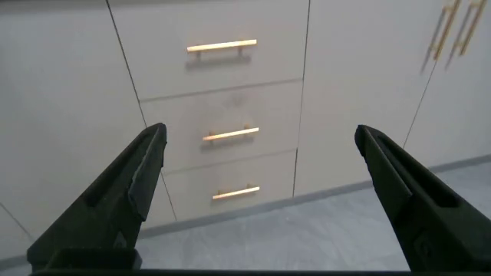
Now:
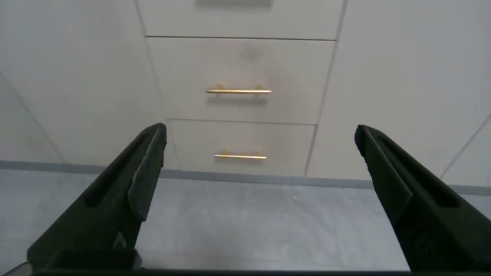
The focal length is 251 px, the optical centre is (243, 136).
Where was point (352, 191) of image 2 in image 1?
[333, 200]
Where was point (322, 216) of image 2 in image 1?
[317, 228]
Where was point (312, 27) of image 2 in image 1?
[284, 73]
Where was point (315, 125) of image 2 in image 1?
[296, 149]
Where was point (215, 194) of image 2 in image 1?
[216, 236]
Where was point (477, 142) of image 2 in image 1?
[411, 137]
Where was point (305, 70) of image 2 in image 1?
[282, 107]
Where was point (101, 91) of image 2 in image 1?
[93, 160]
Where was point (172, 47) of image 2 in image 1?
[167, 107]
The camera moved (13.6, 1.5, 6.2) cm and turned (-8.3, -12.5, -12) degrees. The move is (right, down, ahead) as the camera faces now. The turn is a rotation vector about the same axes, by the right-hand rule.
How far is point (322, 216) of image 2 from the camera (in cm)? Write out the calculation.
Match in image 1: (317, 228)
Lens distortion: small
With the camera's turn undone = (317, 228) rotated by (8.3, 12.5, 12) degrees = (357, 214)
Shift in x = 357 - 322 = 35 px
Pixels from centre = 357 - 243 = 114 px
Depth = (focal length × move right - pixels from centre × move ahead) / shift = (251 × 13.6 - 114 × 6.2) / 35 = (3413.6 - 706.8) / 35 = 2706.8 / 35 = 77.3 cm
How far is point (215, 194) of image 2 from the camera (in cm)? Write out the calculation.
Match in image 1: (216, 236)
Lens distortion: small
With the camera's turn undone = (216, 236) rotated by (8.3, 12.5, 12) degrees = (255, 194)
Shift in x = 255 - 215 = 40 px
Pixels from centre = 255 - 243 = 12 px
Depth = (focal length × move right - pixels from centre × move ahead) / shift = (251 × 13.6 - 12 × 6.2) / 40 = (3413.6 - 74.4) / 40 = 3339.2 / 40 = 83.5 cm
